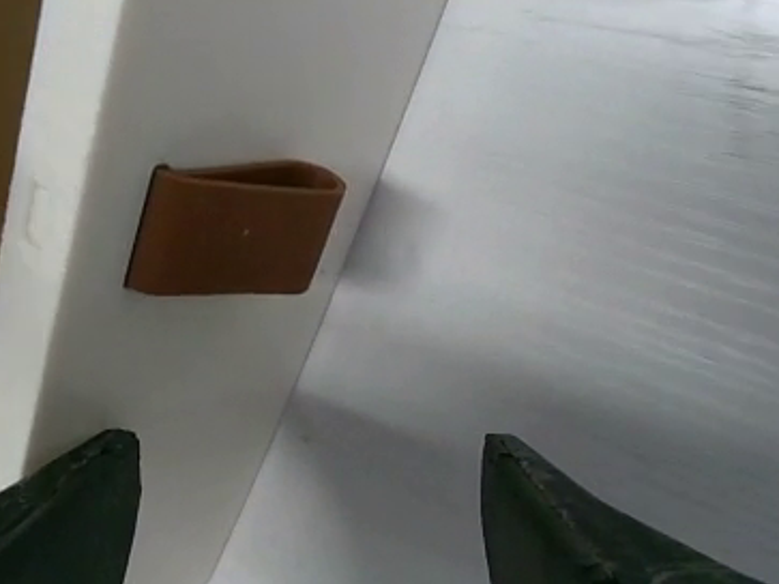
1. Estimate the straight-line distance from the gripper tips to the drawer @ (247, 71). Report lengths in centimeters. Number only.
6
